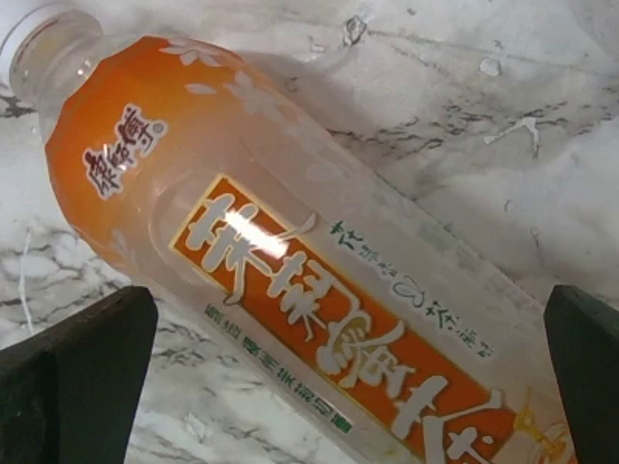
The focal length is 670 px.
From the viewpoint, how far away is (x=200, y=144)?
15.2 centimetres

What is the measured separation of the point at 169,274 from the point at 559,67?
0.115 metres

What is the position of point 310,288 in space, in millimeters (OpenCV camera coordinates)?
(1, 12, 146)

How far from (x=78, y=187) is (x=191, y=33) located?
0.075m

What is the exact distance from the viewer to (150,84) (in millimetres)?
156

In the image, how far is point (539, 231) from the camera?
0.185m

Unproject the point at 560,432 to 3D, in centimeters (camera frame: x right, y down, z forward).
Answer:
(5.4, 4.3, 14.0)

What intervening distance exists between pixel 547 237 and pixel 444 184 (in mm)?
33

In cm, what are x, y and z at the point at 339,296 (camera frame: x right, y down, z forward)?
(0.7, 1.4, 14.6)

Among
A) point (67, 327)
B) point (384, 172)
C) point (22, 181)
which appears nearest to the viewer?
point (67, 327)

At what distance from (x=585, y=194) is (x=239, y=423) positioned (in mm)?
138

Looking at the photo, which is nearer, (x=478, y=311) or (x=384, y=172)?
(x=478, y=311)

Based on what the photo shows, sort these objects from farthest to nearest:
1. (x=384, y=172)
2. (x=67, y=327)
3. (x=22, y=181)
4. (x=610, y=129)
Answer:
(x=22, y=181) → (x=384, y=172) → (x=610, y=129) → (x=67, y=327)

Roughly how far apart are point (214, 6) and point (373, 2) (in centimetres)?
5.2

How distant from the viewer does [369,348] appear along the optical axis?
0.478 ft

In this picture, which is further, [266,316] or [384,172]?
[384,172]

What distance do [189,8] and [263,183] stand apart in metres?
0.092

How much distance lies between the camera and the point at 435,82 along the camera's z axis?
189mm

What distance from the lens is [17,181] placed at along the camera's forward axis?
0.252 metres

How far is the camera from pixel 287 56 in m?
0.205

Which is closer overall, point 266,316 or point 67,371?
point 67,371

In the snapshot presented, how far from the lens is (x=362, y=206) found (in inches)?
6.04

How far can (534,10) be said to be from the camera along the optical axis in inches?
6.90
